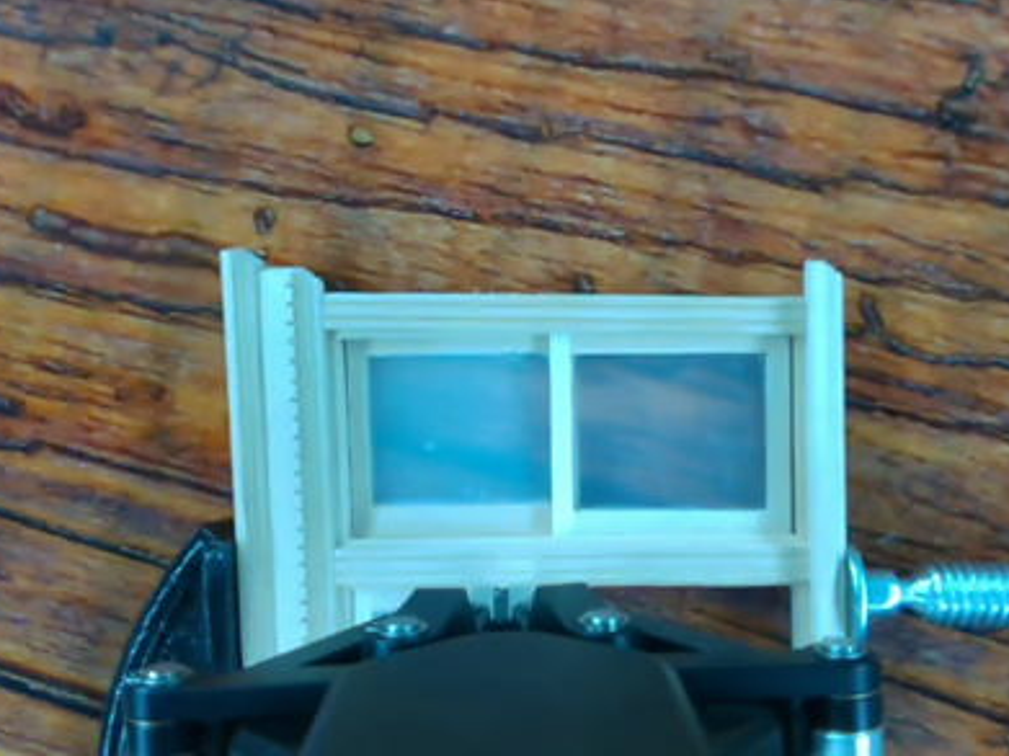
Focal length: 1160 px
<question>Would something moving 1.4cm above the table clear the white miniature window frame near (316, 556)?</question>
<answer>no</answer>
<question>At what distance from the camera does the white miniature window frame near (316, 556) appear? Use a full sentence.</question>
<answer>The white miniature window frame near (316, 556) is at a depth of 29cm.</answer>
